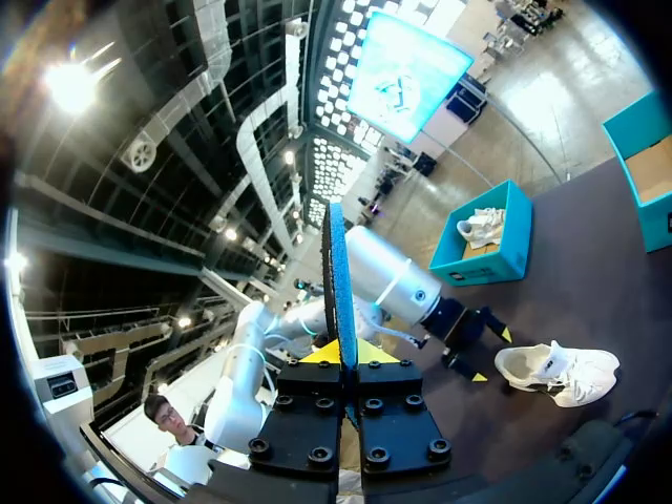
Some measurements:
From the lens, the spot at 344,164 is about 7.2 m away.
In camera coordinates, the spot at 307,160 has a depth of 7.3 m.
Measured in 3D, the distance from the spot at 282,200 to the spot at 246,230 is 1.7 m.
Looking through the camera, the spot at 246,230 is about 7.1 m away.
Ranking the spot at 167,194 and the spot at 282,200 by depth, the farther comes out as the spot at 282,200.
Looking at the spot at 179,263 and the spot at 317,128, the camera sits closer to the spot at 179,263.
